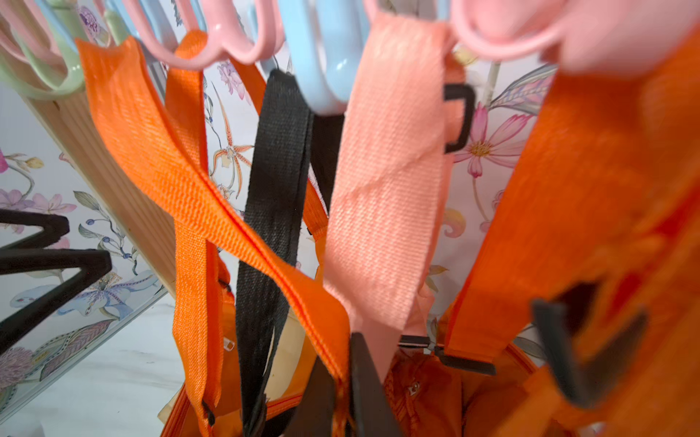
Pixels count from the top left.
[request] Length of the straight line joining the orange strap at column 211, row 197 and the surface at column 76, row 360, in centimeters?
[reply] about 68.5 cm
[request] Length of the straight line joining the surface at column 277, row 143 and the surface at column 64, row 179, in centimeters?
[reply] about 59.7 cm
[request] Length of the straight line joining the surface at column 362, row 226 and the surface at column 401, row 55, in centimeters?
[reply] about 5.1 cm
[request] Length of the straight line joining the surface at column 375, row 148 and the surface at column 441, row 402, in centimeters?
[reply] about 33.1 cm
